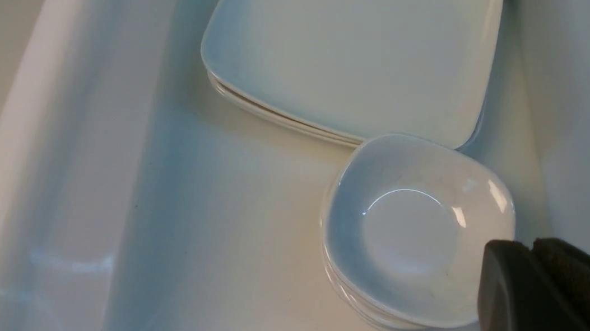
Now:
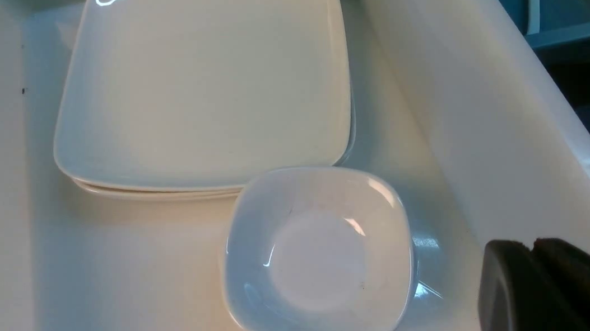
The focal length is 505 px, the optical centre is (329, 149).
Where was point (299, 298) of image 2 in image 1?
[383, 260]
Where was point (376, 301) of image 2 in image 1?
[457, 290]
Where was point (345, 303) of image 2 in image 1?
[425, 282]
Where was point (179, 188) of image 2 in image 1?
[300, 118]
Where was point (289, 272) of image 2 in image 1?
[381, 233]
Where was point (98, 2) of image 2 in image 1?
out of view
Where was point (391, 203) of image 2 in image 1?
[501, 207]
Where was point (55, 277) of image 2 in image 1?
[163, 157]
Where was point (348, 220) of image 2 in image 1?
[452, 207]
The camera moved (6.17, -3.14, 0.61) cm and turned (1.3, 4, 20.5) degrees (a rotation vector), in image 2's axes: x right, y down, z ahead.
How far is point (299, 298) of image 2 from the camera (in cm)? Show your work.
Same point in image 1: (383, 260)
Lens distortion: small
Corrected for the turn = (383, 260) rotated by (-1.3, -4, -20.5) degrees = (386, 251)
Parallax in x = 386 - 299 = 87 px
Pixels from centre = 386 - 329 = 57 px
Depth = (focal length * move right - pixels from centre * move ahead) / parallax = (505 * 6.17 - 57 * 0.61) / 87 = (3115.85 - 34.77) / 87 = 3081.08 / 87 = 35.4 cm
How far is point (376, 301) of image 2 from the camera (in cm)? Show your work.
Same point in image 1: (457, 290)
Lens distortion: small
Corrected for the turn = (457, 290) rotated by (-1.3, -4, -20.5) degrees = (464, 252)
Parallax in x = 464 - 376 = 88 px
Pixels from centre = 464 - 329 = 135 px
Depth = (focal length * move right - pixels from centre * move ahead) / parallax = (505 * 6.17 - 135 * 0.61) / 88 = (3115.85 - 82.35) / 88 = 3033.5 / 88 = 34.5 cm
